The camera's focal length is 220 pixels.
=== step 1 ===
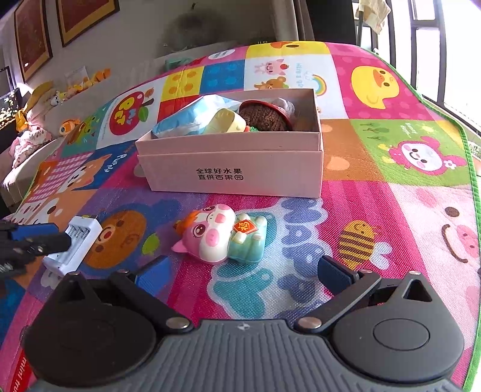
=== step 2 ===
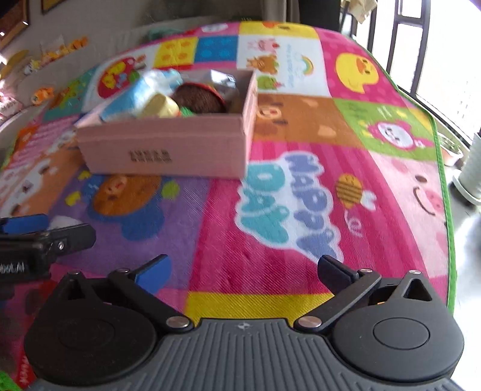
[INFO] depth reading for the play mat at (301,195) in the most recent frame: 205 millimetres
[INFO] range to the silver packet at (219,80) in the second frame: 270 millimetres
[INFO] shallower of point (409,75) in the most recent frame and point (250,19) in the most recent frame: point (250,19) in the most recent frame
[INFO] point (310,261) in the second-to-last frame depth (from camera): 155 millimetres
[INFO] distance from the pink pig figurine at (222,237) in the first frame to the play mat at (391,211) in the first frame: 157 millimetres
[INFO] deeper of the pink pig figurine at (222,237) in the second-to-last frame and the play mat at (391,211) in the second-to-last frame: the play mat
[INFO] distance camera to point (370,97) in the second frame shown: 394 millimetres
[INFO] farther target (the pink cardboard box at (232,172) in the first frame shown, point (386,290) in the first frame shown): the pink cardboard box at (232,172) in the first frame shown
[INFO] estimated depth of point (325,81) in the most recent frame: 411 millimetres
